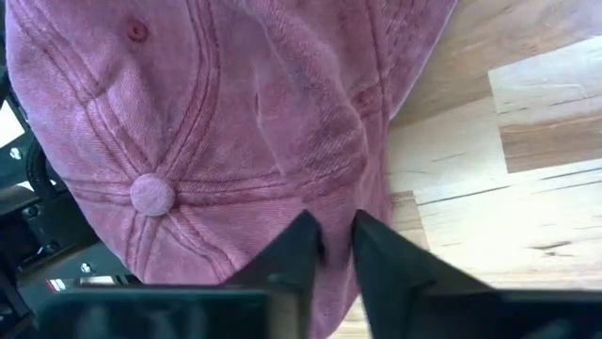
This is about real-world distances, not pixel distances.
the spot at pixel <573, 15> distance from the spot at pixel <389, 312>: 13.0 cm
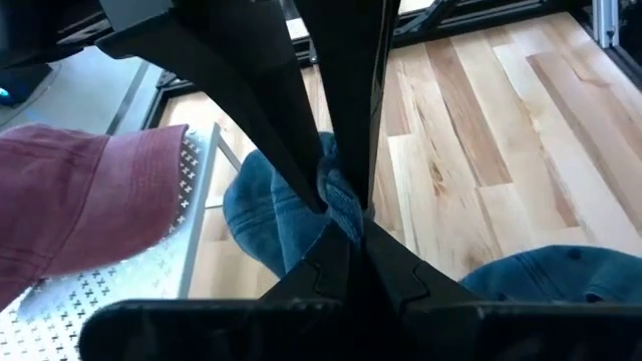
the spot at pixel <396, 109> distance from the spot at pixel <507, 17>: 26.6 cm
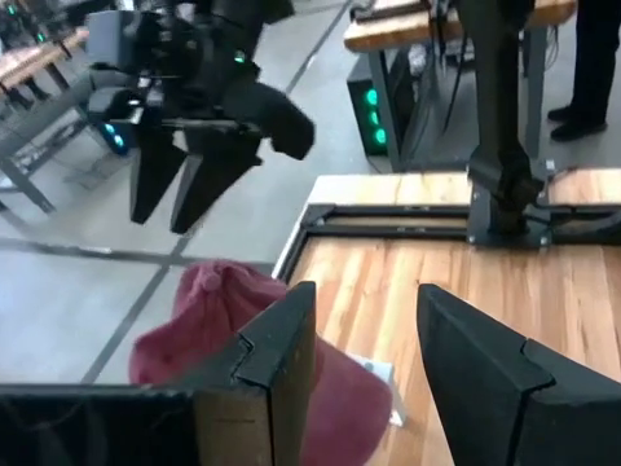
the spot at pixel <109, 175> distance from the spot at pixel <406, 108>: 229.9 cm
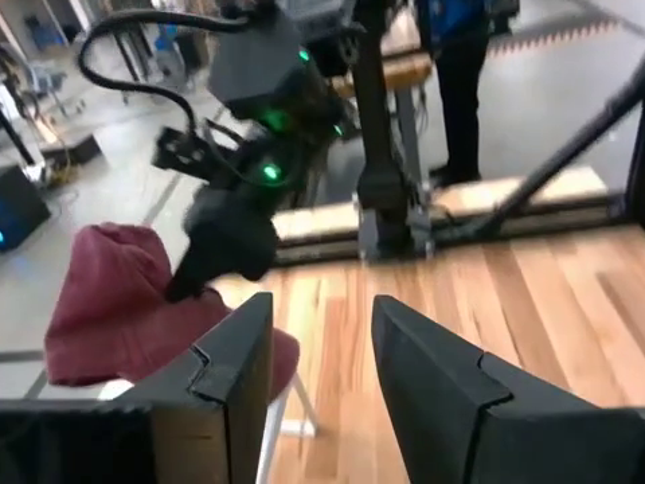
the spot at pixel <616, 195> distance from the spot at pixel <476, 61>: 123.5 cm
